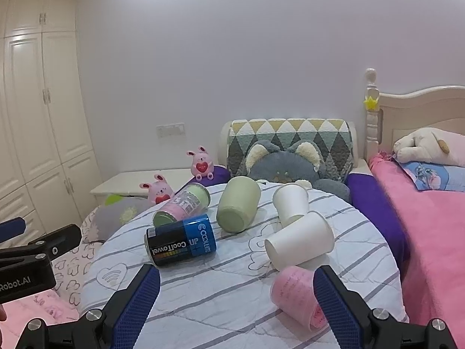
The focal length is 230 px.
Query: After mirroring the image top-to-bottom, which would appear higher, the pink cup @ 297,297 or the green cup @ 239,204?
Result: the pink cup
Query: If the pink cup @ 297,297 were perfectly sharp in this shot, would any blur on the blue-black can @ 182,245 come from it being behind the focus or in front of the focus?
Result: behind the focus
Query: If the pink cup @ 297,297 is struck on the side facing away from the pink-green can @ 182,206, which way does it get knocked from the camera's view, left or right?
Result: left
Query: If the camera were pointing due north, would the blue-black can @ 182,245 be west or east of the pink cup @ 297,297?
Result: west
